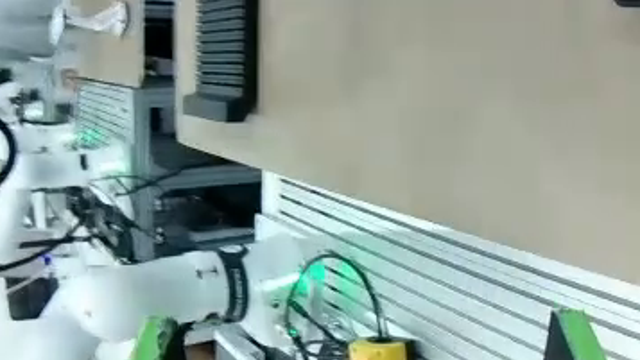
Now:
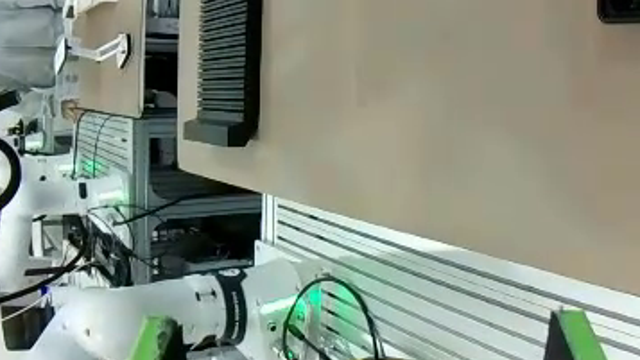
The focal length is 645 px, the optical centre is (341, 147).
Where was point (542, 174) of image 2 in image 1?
[551, 161]
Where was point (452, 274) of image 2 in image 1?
[457, 254]
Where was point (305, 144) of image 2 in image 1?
[305, 121]
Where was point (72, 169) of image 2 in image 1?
[73, 139]
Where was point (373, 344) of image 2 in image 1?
[377, 322]
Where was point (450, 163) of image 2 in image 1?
[455, 146]
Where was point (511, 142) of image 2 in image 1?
[519, 126]
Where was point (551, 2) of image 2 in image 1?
out of view
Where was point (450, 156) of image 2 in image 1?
[455, 139]
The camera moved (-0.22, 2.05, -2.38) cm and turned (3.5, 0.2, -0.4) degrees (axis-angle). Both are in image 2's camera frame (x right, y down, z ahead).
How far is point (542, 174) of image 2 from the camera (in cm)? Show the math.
In image 1: (551, 161)
Lens distortion: too large to triangulate
Depth by eye ≈ 51.1 cm
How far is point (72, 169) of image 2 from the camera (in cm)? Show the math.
In image 1: (73, 139)
Lens distortion: too large to triangulate
Depth by eye ≈ 264.8 cm
